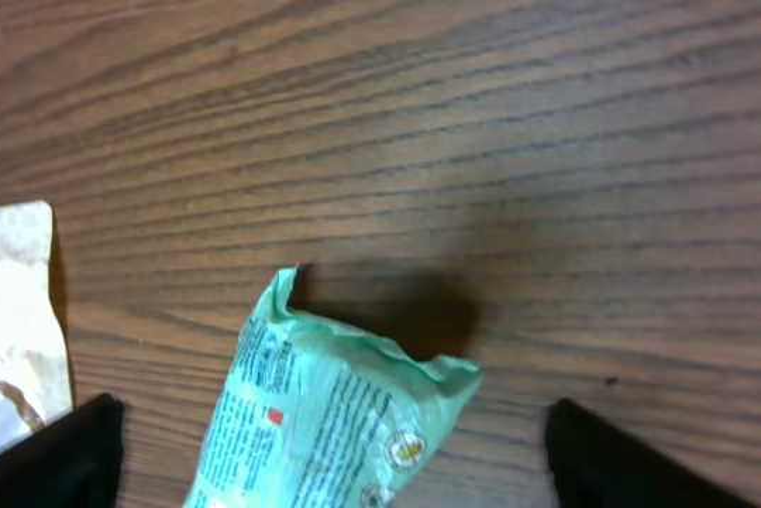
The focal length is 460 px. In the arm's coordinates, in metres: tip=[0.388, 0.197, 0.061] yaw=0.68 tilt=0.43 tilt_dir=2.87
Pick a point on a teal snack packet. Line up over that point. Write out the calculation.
Teal snack packet: at (337, 414)
Spot straight below the gripper: (379, 366)
Error right in the image ≈ -0.011 m
Error up in the image ≈ -0.014 m
Image right, in the arm's axes = (cos(yaw), sin(yaw)) = (cos(0.68), sin(0.68)) = (0.778, 0.629)
Image up, in the arm's axes = (-sin(yaw), cos(yaw)) = (-0.629, 0.778)
Move = error right * image right + error up * image up = -0.011 * (0.778, 0.629) + (-0.014) * (-0.629, 0.778) = (0.000, -0.018) m
Target = tip + move = (0.388, 0.197) + (0.000, -0.018) = (0.388, 0.179) m
Length of the move = sqrt(0.000^2 + (-0.018)^2) = 0.018 m
Lined up to begin with (within 0.02 m)? 0.018 < 0.02, so yes
